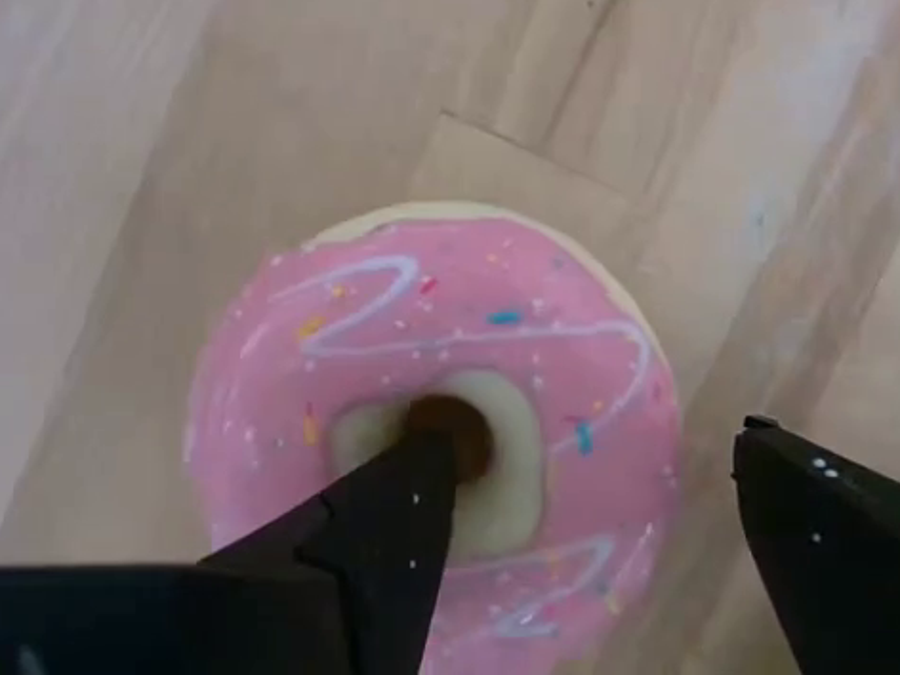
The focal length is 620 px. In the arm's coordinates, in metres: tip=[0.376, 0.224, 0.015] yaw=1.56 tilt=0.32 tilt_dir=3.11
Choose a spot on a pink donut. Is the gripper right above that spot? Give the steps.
Pink donut: at (494, 332)
Going straight down, the gripper lands at: (593, 439)
Error right in the picture ≈ -0.016 m
Error up in the picture ≈ 0.020 m
Picture right, in the arm's axes = (cos(yaw), sin(yaw)) = (cos(1.56), sin(1.56)) = (0.011, 1.000)
Picture up, in the arm's axes = (-sin(yaw), cos(yaw)) = (-1.000, 0.011)
Move = error right × picture right + error up × picture up = -0.016 × (0.011, 1.000) + 0.020 × (-1.000, 0.011) = (-0.020, -0.016) m
Target = tip + move = (0.376, 0.224) + (-0.020, -0.016) = (0.356, 0.208) m
Distance to move = √((-0.020)² + (-0.016)²) = 0.026 m
Lined up (within 0.02 m)? 0.026 ≥ 0.02, so no
